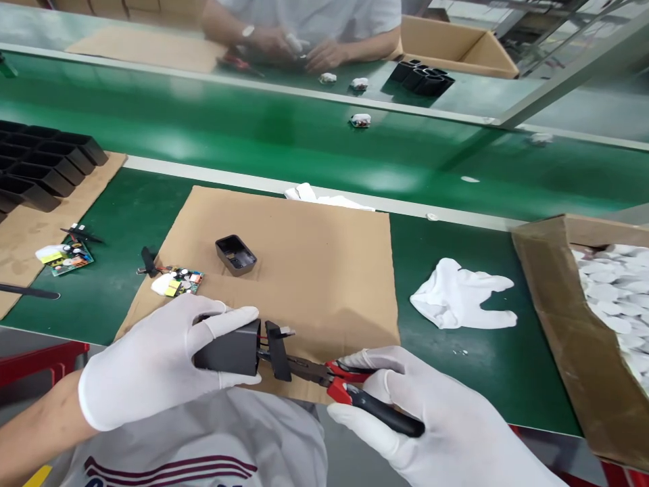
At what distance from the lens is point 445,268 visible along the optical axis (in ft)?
1.401

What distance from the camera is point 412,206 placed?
485 millimetres

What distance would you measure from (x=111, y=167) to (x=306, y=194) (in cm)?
34.9

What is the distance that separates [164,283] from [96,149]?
1.072ft

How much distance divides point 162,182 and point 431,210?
0.487m

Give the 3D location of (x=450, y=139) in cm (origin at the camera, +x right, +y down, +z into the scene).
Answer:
(28.9, -34.4, 70.7)

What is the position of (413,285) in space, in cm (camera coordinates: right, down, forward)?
(11.6, 8.0, 39.3)

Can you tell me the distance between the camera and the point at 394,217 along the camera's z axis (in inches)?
17.64

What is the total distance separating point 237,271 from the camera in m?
0.285

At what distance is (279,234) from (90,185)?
33.3 centimetres

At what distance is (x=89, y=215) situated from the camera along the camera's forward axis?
24.2 centimetres

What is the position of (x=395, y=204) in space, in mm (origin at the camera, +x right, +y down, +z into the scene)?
(114, -92, 468)

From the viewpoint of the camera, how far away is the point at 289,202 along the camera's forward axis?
15.19 inches

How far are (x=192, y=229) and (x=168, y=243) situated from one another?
4.5 centimetres

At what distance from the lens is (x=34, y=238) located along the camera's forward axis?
0.647ft

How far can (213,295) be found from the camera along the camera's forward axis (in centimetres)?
26.4

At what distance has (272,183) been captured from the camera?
39.0 centimetres

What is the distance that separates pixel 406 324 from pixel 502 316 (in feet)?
0.442
